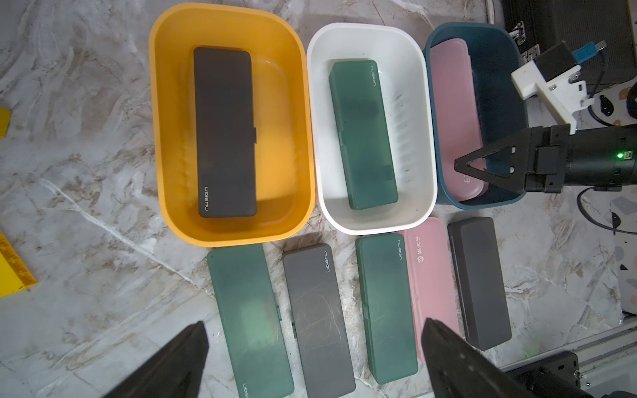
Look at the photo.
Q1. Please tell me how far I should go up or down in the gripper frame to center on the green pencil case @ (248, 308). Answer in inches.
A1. You'd move 5.7 in down.

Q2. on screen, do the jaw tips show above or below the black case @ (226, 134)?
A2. In the camera image, the jaw tips are below the black case @ (226, 134).

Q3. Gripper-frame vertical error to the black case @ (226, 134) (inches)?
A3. Go 1.5 in up.

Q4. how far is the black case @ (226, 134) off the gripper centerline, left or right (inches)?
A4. It's 4.2 in to the left.

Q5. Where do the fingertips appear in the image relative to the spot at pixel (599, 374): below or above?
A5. In the image, the fingertips are above the spot at pixel (599, 374).

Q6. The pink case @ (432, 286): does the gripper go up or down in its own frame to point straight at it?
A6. Shift down.

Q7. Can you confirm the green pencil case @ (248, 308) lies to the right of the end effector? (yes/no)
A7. No.

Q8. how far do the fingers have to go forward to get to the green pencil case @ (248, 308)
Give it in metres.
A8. Around 0.132 m to go.

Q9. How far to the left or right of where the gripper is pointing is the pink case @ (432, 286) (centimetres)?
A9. Just about 18.1 cm to the right.

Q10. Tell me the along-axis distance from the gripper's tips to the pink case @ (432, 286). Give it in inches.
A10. About 7.6 in.

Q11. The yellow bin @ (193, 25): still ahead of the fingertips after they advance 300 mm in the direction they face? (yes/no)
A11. No.

